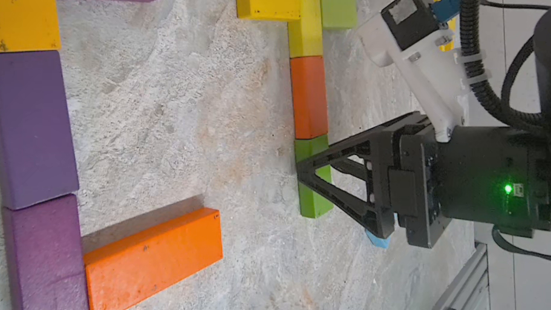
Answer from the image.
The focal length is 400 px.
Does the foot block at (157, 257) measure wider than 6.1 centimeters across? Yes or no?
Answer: no
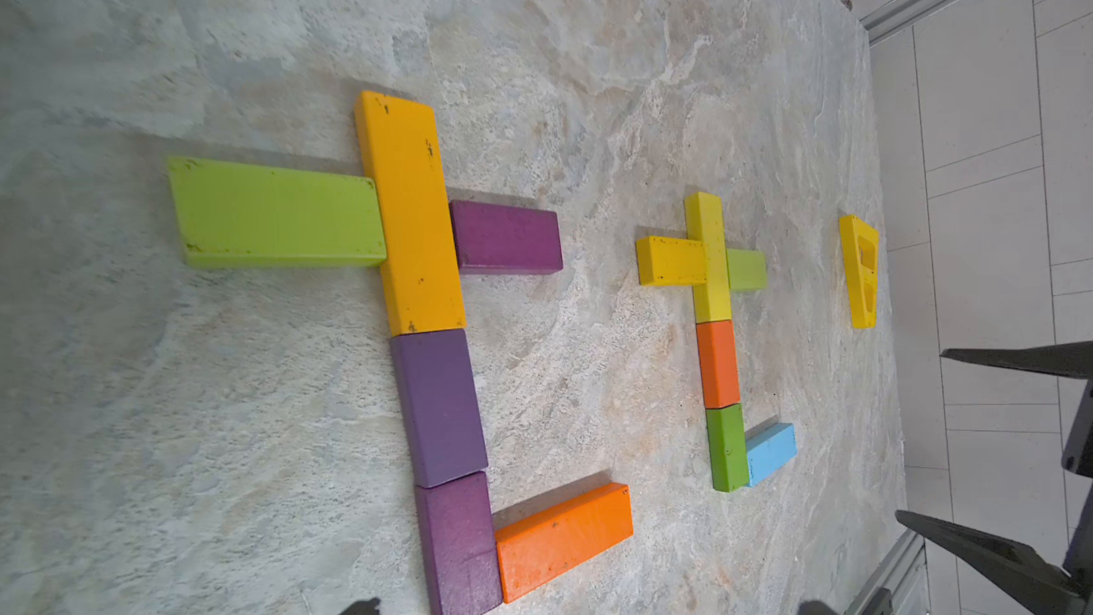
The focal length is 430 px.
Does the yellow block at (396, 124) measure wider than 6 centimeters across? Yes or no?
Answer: no
